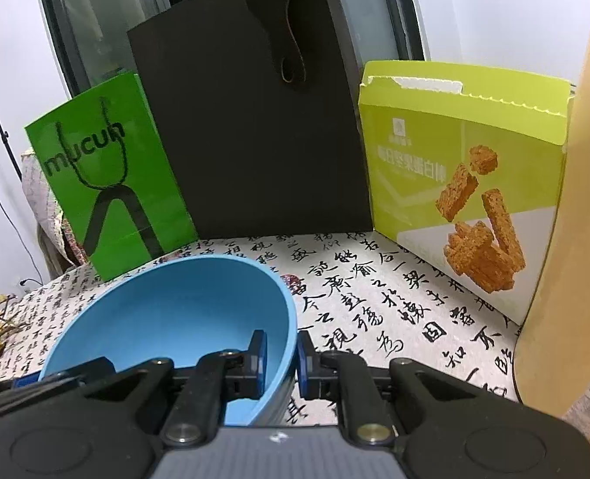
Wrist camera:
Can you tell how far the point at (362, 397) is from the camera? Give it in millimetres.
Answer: 68 millimetres
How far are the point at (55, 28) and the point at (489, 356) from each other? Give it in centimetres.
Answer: 219.4 centimetres
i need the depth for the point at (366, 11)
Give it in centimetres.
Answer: 186.3 centimetres
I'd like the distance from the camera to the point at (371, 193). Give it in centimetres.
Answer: 36.3 centimetres
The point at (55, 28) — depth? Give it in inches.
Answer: 45.3 inches
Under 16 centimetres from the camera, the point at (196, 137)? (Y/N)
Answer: N
